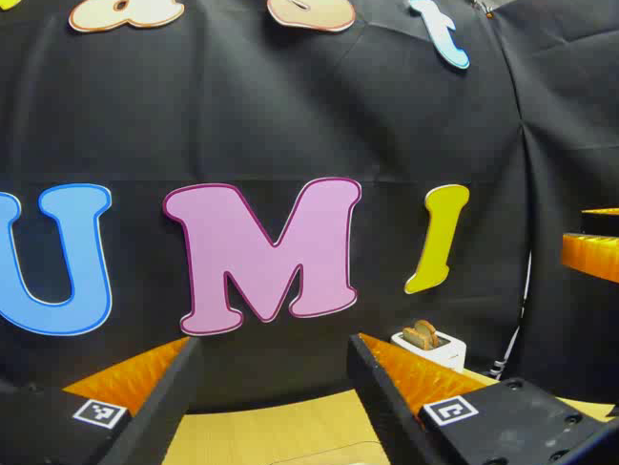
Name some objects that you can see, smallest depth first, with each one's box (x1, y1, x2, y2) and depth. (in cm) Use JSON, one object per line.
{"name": "pink letter M", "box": [163, 178, 361, 335], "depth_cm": 48.9}
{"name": "white toaster", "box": [391, 330, 466, 373], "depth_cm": 51.1}
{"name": "yellow letter I", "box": [404, 184, 469, 294], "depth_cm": 55.3}

